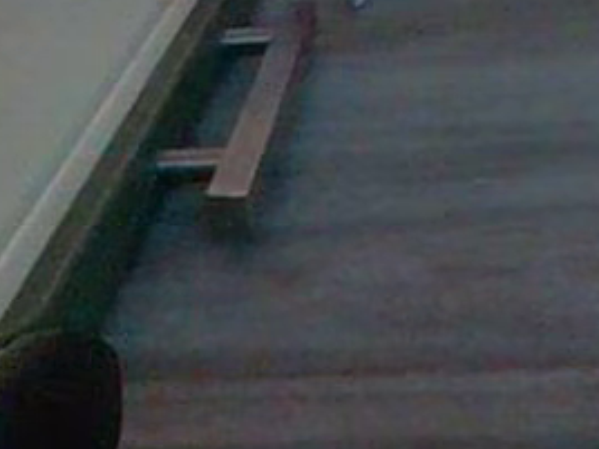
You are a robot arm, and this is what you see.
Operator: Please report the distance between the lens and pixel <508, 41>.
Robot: About 32.8 cm from the camera.
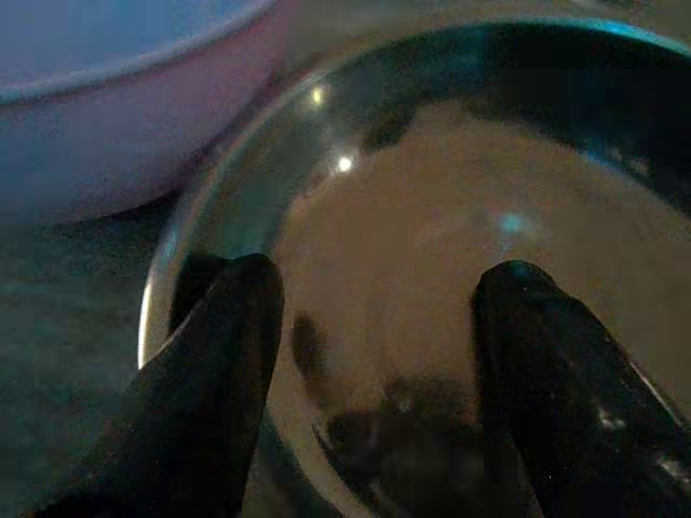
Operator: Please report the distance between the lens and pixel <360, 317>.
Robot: About 10.8 cm from the camera.
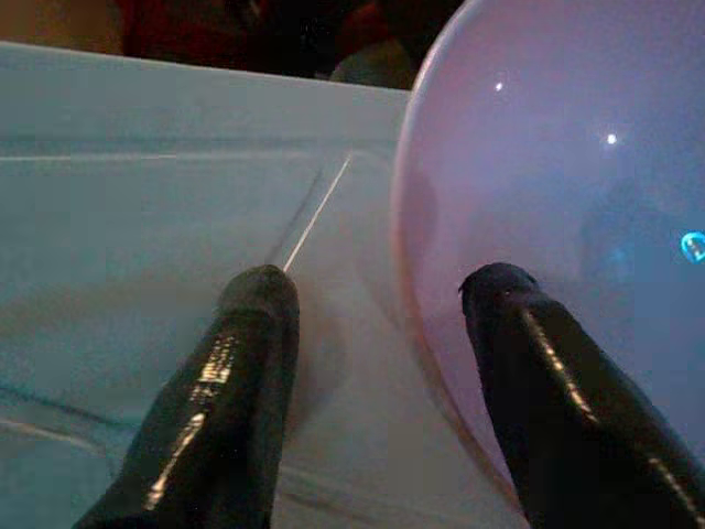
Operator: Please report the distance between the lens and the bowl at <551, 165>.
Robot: About 13.2 cm from the camera.
